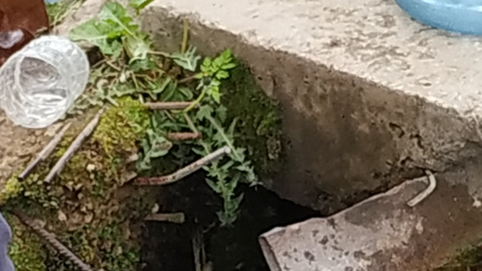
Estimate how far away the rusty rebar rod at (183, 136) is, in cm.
266.6
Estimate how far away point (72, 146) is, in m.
2.562
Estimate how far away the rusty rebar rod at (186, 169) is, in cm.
266.0
